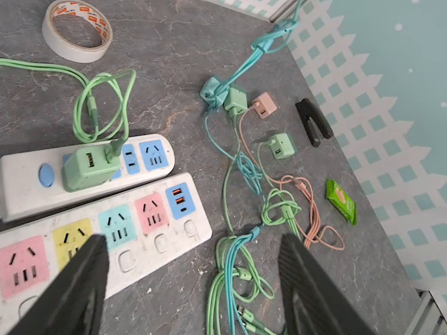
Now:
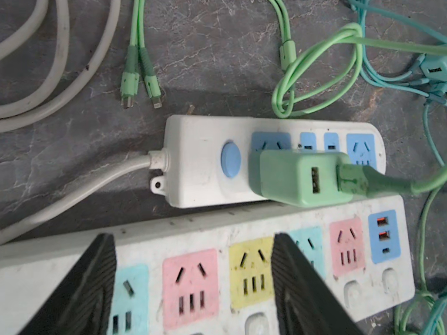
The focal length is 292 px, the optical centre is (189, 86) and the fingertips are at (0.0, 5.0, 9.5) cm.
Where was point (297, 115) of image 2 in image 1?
[101, 139]
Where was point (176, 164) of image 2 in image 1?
[2, 188]
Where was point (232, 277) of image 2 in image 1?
[58, 251]
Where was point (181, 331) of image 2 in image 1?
[18, 297]
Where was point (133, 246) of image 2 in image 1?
out of view
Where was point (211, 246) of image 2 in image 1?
[37, 234]
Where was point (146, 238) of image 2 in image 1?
out of view
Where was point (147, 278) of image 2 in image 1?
out of view
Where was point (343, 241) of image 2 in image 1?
[147, 210]
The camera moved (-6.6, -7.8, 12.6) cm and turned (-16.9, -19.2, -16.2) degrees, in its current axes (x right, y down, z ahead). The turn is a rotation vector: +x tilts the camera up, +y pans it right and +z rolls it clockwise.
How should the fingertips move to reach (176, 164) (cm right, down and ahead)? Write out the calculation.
In image 1: (2, 188)
Lens distortion: small
With the camera's turn undone = (2, 188) rotated by (16.9, 19.2, 16.2) degrees = (116, 57)
Disparity in y = 57 - 164 = -107 px
Pixels from centre = 57 - 86 = -29 px
Depth = (focal length * move down - pixels from centre * move ahead) / disparity = (292 * (-7.8) - (-29) * 12.6) / (-107) = (-2277.6 - (-365.4)) / (-107) = -1912.2 / (-107) = 17.9 cm
Right of the camera ~ -0.8 cm
Down from the camera ~ 4.5 cm
Offset = (right, down, depth) - fingertips = (-0.8, 4.5, 17.9) - (0.0, 5.0, 9.5) = (-0.8, -0.5, 8.4) cm
Would the fingertips close on that exact spot? no
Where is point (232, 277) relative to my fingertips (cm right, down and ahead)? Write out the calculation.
In image 1: (58, 251)
Lens distortion: small
With the camera's turn undone = (58, 251) rotated by (16.9, 19.2, 16.2) degrees = (148, 120)
Disparity in y = 120 - 277 = -157 px
Pixels from centre = 120 - 86 = 34 px
Depth = (focal length * move down - pixels from centre * move ahead) / disparity = (292 * (-7.8) - 34 * 12.6) / (-157) = (-2277.6 - 428.4) / (-157) = -2706 / (-157) = 17.2 cm
Right of the camera ~ 2.5 cm
Down from the camera ~ 10.5 cm
Offset = (right, down, depth) - fingertips = (2.5, 10.5, 17.2) - (0.0, 5.0, 9.5) = (2.5, 5.5, 7.7) cm
Would the fingertips close on that exact spot? no
